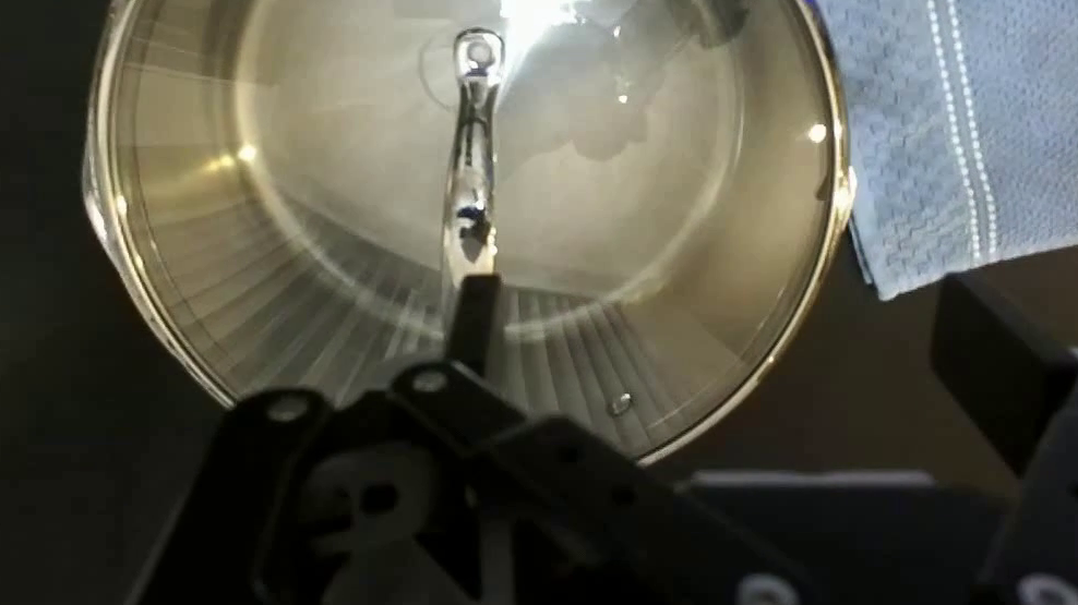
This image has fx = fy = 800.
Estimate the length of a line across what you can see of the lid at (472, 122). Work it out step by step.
Physical span: about 24.2 cm
Endpoints: (103, 69), (840, 175)
Span in pixels = sqrt((840 - 103)^2 + (175 - 69)^2) = 745 px
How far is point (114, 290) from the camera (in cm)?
40.8
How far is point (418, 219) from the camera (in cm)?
39.5
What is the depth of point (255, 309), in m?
0.348
